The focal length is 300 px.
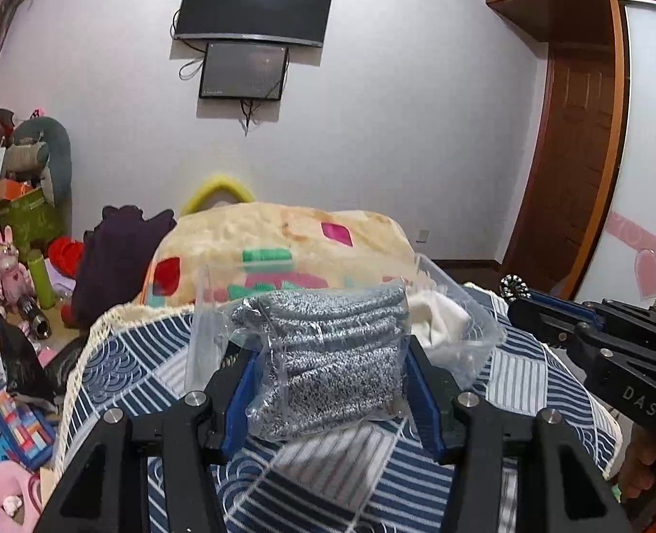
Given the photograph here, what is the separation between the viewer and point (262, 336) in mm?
107

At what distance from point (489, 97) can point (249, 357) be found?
2.18 metres

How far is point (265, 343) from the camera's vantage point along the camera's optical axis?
0.11 m

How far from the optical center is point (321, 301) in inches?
4.54

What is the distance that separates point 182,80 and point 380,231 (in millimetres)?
1189

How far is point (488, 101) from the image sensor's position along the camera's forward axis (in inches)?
61.28

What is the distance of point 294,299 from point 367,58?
1624mm

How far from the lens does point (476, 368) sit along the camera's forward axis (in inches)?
9.17

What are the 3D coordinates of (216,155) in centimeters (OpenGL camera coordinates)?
(-55.8, 55.4, -133.3)

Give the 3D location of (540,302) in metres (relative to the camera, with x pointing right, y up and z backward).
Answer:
(0.125, -0.021, -0.141)

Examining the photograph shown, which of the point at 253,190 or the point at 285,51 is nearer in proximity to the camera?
the point at 285,51

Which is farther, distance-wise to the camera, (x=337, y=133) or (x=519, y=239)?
(x=519, y=239)

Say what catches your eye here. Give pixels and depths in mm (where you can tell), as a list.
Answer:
- wooden door (568, 158): 1455 mm
- clear plastic bin (471, 342)
- beige patterned blanket (285, 232): 725 mm

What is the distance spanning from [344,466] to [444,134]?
1862 mm

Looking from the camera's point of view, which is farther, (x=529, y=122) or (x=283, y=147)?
(x=529, y=122)

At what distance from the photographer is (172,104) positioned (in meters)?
1.13

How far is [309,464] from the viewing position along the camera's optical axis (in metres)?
0.18

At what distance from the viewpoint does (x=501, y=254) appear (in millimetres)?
2186
